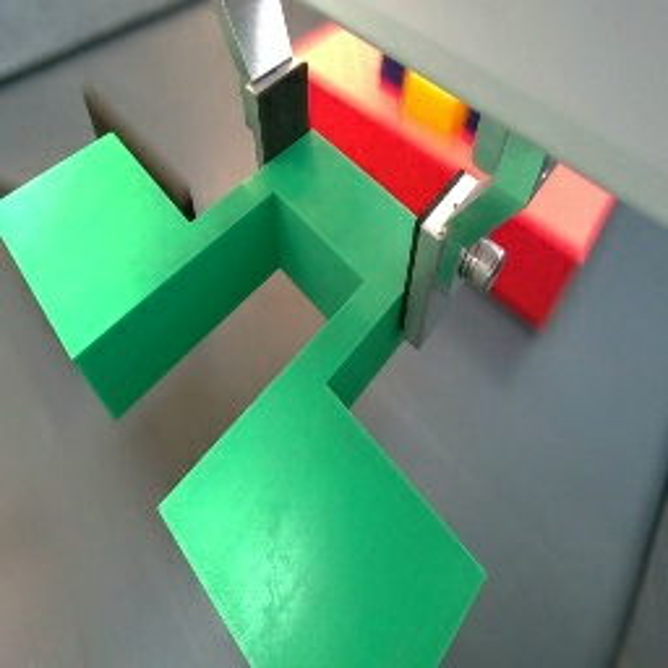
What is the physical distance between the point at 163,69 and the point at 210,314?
1.080ft

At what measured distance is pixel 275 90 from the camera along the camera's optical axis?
0.15 metres

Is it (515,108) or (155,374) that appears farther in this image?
(155,374)

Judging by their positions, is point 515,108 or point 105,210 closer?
point 515,108

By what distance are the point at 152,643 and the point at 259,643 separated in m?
0.12

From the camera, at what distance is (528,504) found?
213 millimetres

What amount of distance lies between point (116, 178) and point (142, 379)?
0.06 m

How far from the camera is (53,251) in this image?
0.436 feet

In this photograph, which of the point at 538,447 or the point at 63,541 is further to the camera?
the point at 538,447

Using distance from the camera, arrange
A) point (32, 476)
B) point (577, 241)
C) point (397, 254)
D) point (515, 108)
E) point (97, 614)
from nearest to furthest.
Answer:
point (515, 108) < point (397, 254) < point (97, 614) < point (32, 476) < point (577, 241)

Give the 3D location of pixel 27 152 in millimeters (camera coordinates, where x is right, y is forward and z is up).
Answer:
(-242, 326, 110)

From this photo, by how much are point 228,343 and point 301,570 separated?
169 millimetres

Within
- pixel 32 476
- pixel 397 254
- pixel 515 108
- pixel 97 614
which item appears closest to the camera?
pixel 515 108

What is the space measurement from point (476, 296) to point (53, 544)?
0.27 metres

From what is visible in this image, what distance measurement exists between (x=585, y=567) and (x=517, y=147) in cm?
18.2

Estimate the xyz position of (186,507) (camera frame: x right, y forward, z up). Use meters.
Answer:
(-0.034, 0.099, -0.032)

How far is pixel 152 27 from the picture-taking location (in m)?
0.43

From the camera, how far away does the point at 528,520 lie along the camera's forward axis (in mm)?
209

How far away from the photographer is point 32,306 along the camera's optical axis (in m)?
0.26

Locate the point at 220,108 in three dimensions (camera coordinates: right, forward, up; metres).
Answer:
(-0.097, 0.370, 0.154)

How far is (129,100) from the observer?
1.206ft

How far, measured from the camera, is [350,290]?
14.4 cm

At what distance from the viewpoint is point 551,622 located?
0.19 m
